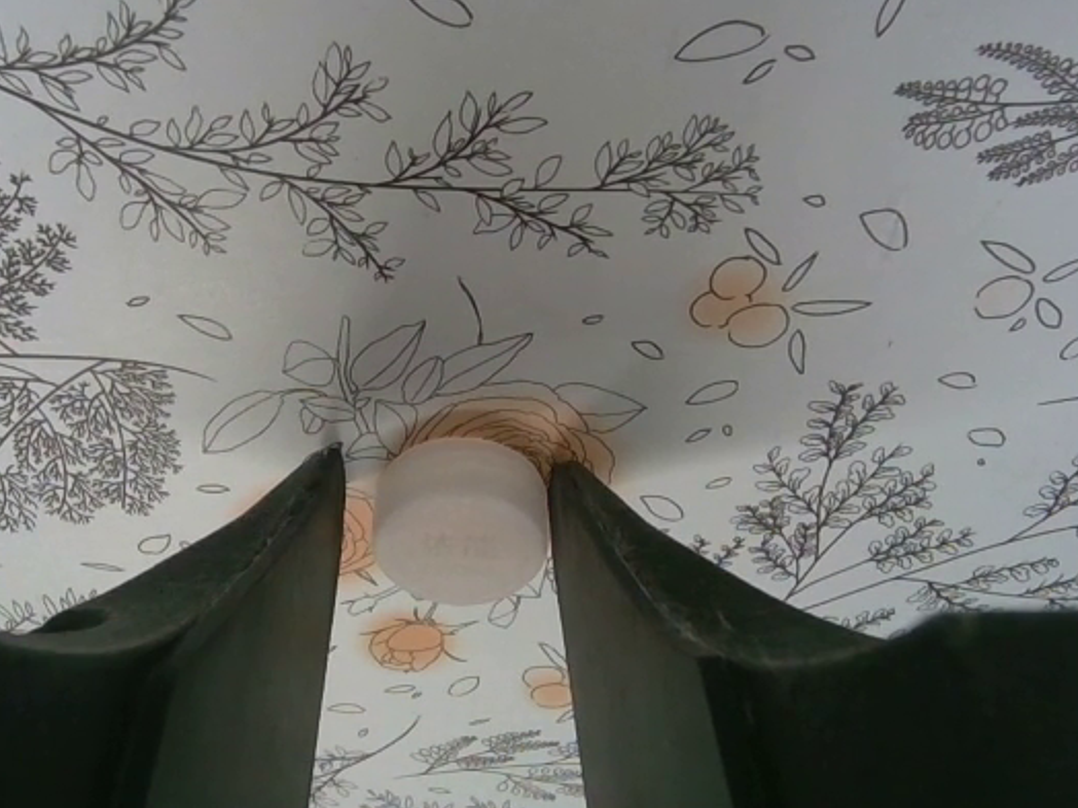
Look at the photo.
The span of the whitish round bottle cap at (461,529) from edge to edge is 0.030 metres.
